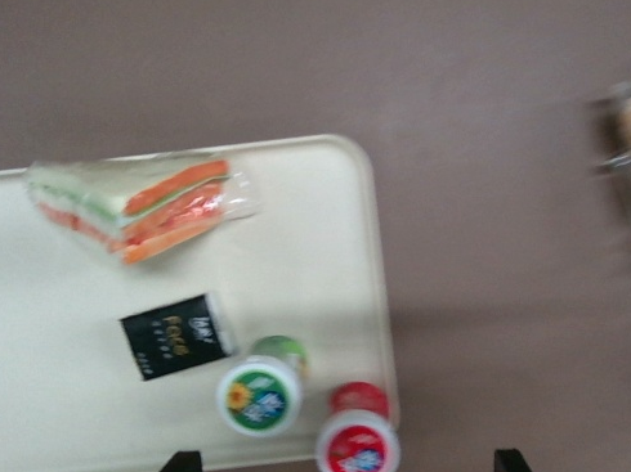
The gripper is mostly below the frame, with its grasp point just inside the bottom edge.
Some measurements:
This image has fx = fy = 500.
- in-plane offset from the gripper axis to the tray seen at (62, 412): left: 26.9 cm, then down: 9.0 cm
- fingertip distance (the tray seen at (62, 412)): 38.3 cm
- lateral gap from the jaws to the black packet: left: 15.3 cm
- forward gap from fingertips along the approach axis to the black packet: 23.0 cm
